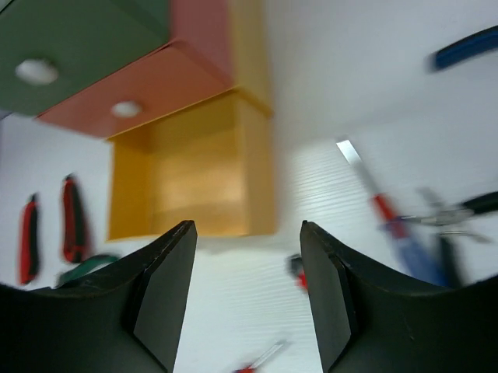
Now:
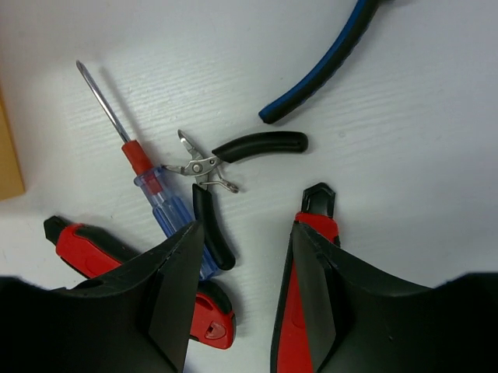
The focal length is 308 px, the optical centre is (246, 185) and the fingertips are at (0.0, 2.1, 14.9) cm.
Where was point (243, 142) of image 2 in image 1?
[489, 198]
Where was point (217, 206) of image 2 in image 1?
[460, 255]
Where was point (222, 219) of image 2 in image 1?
[466, 268]
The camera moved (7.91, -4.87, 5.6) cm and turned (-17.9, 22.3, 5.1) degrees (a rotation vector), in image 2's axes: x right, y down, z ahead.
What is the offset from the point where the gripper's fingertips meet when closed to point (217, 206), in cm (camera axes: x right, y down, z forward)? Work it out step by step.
In image 1: (460, 255)
Lens distortion: small
Without the rotation = (460, 255) rotated by (17.9, -22.3, -5.1) degrees = (313, 142)
Shift in x = 313 - 217 = 96 px
Pixels from centre = 313 - 246 = 67 px
Depth = (focal length * move right - pixels from centre * move ahead) / shift = (308 * 7.91 - 67 * 5.6) / 96 = (2436.28 - 375.2) / 96 = 2061.08 / 96 = 21.5 cm
Right of the camera = (x - centre x) * depth / focal length = (217 - 246) * 21.5 / 308 = -2.0 cm
Down from the camera = (y - centre y) * depth / focal length = (206 - 185) * 21.5 / 308 = 1.5 cm
Offset = (right, down, depth) - fingertips = (-2.0, 1.5, 21.5) - (0.0, 2.1, 14.9) = (-2.0, -0.6, 6.6) cm
Is that point where the fingertips would close? no
